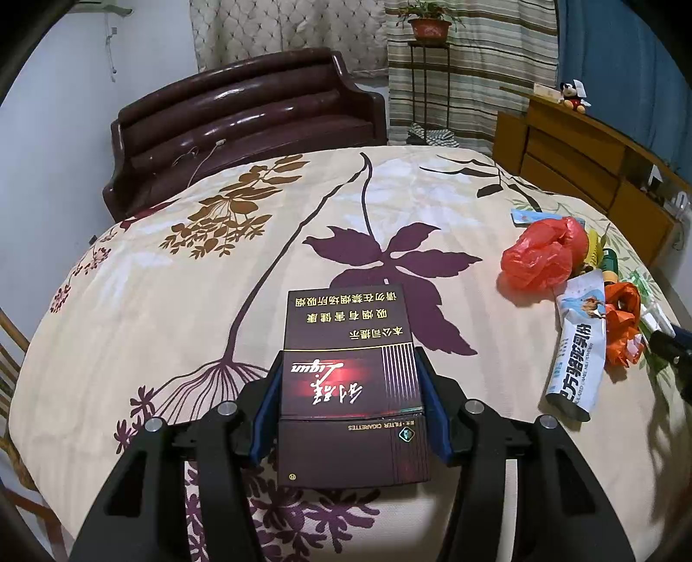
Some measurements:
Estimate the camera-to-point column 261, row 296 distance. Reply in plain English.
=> I'd estimate 17.4cm.
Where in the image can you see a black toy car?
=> I don't see any black toy car in this image.
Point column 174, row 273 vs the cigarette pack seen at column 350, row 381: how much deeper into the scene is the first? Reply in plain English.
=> Estimated 10.5cm.
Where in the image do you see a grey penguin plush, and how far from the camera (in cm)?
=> I don't see a grey penguin plush.
